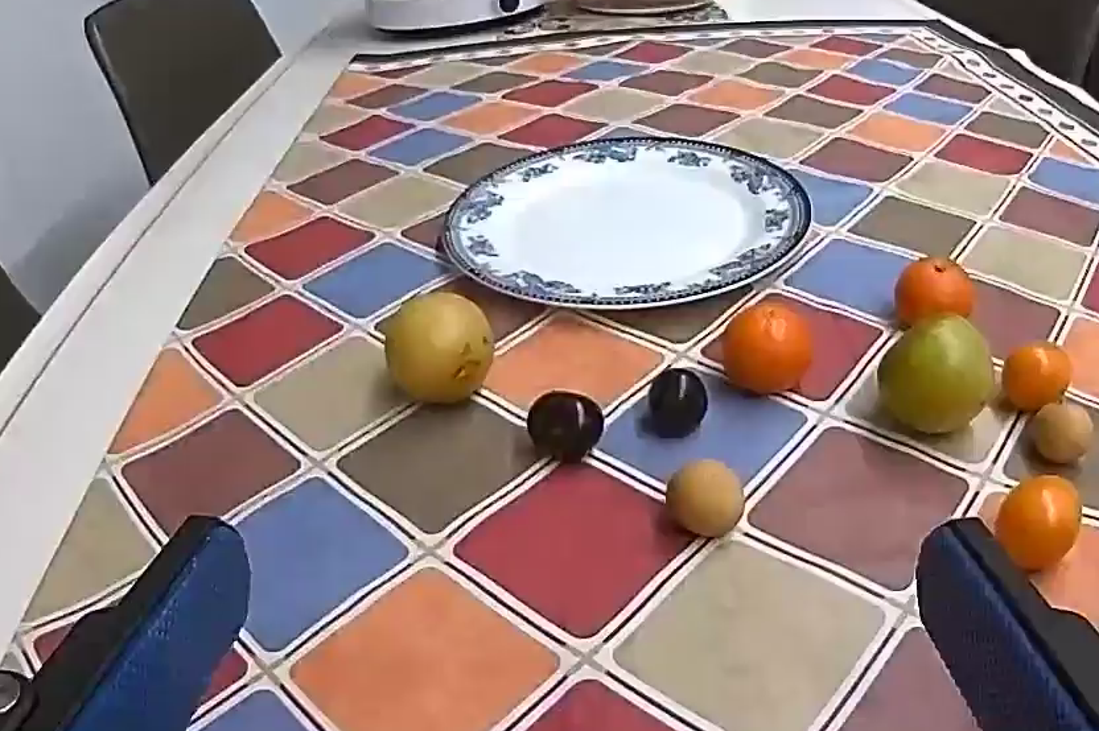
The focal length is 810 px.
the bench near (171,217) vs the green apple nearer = green apple
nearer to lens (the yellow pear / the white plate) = yellow pear
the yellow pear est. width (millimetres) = 47
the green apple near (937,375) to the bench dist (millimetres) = 539
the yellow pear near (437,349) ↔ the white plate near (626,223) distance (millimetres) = 188
